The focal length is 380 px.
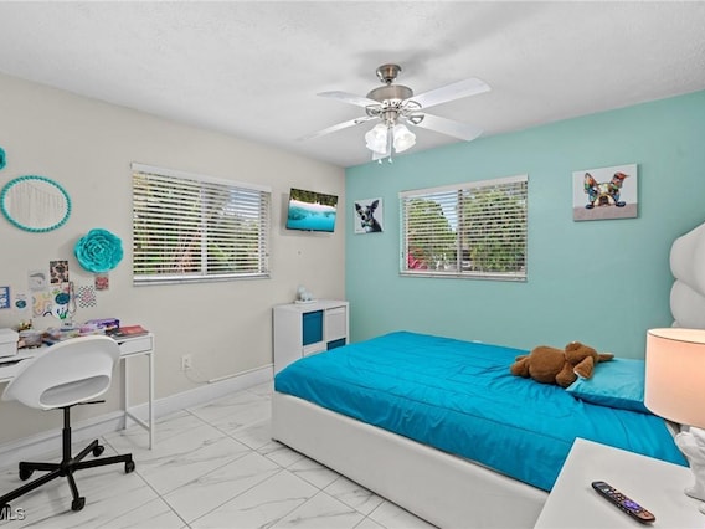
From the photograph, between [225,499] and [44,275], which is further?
[44,275]

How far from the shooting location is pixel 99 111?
2.76 meters

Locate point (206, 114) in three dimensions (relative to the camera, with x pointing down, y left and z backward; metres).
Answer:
(-1.24, 1.21, -3.07)

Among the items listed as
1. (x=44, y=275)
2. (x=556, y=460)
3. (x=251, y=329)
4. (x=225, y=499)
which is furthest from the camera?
(x=251, y=329)

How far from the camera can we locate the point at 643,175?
299 cm

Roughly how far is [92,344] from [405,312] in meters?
3.11

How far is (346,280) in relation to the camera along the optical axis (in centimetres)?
497

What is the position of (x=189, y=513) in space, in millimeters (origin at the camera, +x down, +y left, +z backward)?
(1309, 862, -1951)

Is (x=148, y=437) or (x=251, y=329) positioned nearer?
(x=148, y=437)

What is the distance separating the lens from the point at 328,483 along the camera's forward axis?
2.24 metres

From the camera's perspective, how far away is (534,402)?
1.92 meters

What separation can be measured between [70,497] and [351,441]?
5.28ft

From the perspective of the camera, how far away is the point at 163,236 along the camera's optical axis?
3.19 metres

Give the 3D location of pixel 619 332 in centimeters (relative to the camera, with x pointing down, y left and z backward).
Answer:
(54, -212, -311)

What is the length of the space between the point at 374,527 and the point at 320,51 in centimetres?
256

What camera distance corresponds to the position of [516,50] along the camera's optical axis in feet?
7.22

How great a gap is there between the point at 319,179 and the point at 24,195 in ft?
9.32

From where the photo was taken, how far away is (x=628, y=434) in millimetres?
1579

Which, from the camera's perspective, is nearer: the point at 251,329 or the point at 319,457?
the point at 319,457

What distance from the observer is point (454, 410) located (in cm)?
190

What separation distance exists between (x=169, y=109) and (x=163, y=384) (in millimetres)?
2266

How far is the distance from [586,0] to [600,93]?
121cm

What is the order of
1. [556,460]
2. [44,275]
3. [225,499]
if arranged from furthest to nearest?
1. [44,275]
2. [225,499]
3. [556,460]
